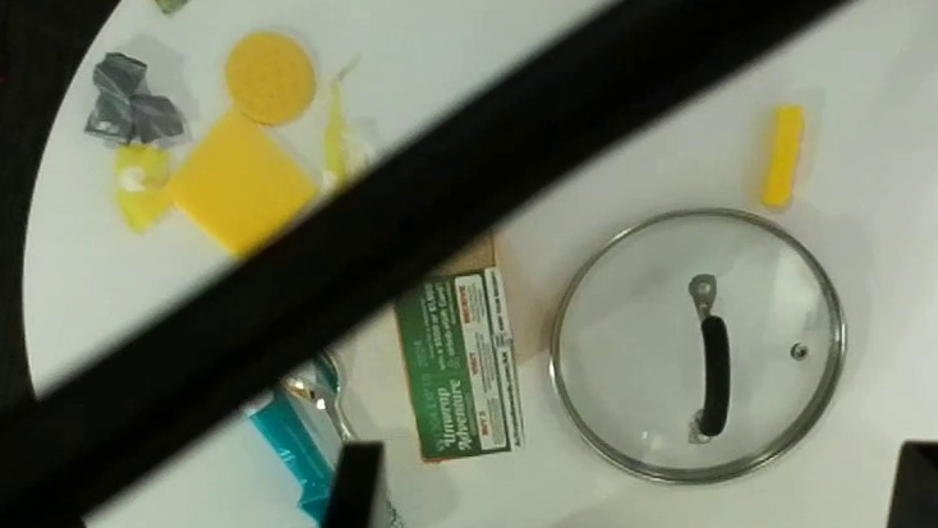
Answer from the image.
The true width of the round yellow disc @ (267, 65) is 4.8 centimeters.
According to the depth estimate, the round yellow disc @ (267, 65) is 50.3 centimeters from the camera.
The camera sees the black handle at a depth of 48.6 centimeters.
